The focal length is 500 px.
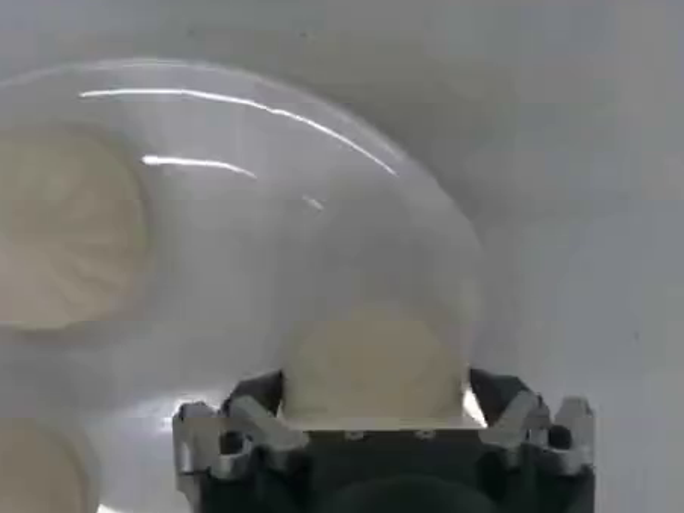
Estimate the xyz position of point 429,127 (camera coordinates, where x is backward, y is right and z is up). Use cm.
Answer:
(-24.3, 4.3, 6.3)

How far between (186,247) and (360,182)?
82 millimetres

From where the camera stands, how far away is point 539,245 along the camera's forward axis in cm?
24.5

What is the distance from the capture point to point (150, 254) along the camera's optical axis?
0.704 ft

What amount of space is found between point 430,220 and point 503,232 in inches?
1.68

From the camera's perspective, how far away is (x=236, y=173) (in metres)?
0.221

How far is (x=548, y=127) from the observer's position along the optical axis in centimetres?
25.0

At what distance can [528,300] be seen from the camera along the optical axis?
0.242m

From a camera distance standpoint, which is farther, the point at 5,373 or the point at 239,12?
the point at 239,12

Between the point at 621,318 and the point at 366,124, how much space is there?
0.531ft

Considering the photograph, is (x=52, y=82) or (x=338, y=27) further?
(x=338, y=27)

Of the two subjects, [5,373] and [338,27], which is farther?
[338,27]

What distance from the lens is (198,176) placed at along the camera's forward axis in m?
0.219

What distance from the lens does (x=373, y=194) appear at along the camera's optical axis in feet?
0.735

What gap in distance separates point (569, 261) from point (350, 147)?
0.411 ft

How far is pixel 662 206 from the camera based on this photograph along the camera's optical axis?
0.254 meters

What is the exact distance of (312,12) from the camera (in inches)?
9.49

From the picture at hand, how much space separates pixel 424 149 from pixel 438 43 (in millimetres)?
55

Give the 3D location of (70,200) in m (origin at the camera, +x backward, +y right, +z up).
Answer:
(-0.198, -0.108, 0.022)

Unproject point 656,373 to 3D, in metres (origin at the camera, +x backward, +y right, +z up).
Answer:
(-0.247, 0.162, -0.060)

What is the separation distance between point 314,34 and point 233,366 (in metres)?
0.162
